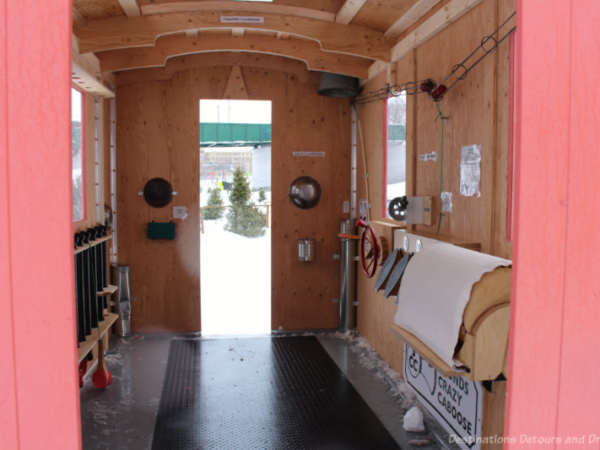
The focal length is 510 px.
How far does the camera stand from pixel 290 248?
6.39 metres

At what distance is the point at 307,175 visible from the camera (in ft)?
20.7

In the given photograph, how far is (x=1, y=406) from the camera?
40.4 inches

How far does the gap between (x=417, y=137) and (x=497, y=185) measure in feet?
4.89

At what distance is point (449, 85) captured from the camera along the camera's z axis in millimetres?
3698

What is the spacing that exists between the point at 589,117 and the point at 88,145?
4.80 meters

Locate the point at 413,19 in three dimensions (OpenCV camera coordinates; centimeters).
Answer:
(95, -170, 423)

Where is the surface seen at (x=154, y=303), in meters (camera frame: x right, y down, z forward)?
(-1.77, 0.96, 6.27)

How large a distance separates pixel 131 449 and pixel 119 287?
2.71 metres

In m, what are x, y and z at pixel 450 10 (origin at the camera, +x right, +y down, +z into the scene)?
(1.05, -1.50, 3.56)

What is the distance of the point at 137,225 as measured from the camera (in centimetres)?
619

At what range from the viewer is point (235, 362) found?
210 inches

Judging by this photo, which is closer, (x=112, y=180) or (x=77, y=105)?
(x=77, y=105)

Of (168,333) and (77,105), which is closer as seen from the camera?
(77,105)

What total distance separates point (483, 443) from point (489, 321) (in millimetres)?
1164

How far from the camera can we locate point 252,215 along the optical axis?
17615 millimetres

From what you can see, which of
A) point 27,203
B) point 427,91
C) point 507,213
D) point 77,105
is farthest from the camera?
point 77,105

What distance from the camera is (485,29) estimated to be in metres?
3.11

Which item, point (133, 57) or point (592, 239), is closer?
point (592, 239)

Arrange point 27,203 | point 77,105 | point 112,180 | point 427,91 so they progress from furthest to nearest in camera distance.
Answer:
point 112,180 → point 77,105 → point 427,91 → point 27,203

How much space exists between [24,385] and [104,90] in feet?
14.6

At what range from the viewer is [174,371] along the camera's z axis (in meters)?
5.10

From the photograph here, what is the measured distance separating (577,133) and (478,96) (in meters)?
2.20
